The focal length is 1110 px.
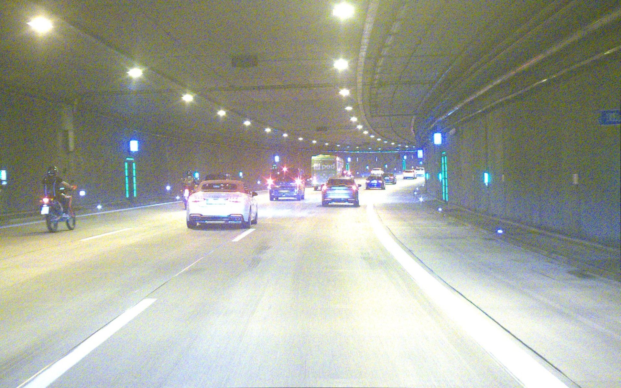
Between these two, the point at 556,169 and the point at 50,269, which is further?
the point at 556,169

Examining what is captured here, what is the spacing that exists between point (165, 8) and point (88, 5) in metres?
1.61

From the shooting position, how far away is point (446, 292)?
14580 millimetres

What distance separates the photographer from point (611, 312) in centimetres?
1254

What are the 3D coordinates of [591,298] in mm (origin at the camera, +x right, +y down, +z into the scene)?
(3573, 1356, 13972)

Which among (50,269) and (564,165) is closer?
(50,269)

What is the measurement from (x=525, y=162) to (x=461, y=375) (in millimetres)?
22623

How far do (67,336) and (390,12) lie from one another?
53.0 feet

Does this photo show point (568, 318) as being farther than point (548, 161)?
No

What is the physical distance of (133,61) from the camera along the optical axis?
3366 centimetres

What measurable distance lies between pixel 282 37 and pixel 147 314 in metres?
17.9

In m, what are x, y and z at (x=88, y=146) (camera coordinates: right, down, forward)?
(-9.38, -1.83, 47.28)

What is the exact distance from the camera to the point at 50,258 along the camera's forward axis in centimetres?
1980

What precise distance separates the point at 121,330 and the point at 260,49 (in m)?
21.7

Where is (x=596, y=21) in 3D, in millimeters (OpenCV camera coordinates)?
(5609, -3250, 21552)

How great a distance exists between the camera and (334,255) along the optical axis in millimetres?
20979

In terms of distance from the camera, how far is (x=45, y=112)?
41131 mm

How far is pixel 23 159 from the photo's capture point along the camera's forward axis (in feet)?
126

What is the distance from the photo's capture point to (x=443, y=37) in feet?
98.6

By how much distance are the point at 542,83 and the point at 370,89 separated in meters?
18.7

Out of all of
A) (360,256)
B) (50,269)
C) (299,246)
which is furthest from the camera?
(299,246)

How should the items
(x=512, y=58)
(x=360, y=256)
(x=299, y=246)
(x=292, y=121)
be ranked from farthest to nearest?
(x=292, y=121) → (x=512, y=58) → (x=299, y=246) → (x=360, y=256)

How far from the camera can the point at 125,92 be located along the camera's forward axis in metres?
45.7
